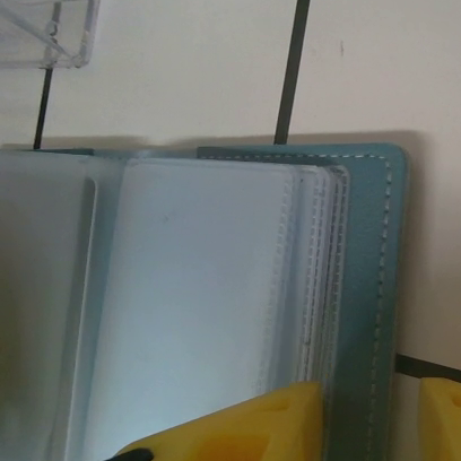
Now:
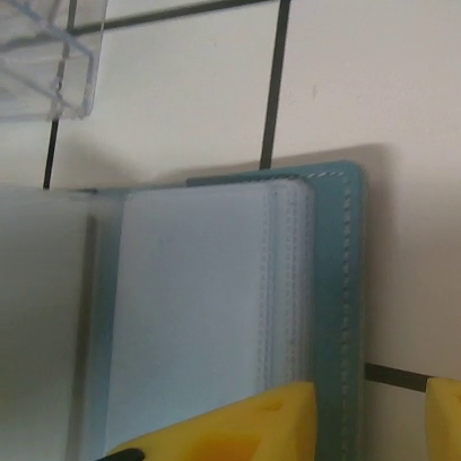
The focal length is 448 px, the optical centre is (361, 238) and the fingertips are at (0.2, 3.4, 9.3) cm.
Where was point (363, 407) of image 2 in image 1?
[391, 407]
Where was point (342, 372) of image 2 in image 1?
[372, 370]
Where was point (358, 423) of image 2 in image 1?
[387, 421]
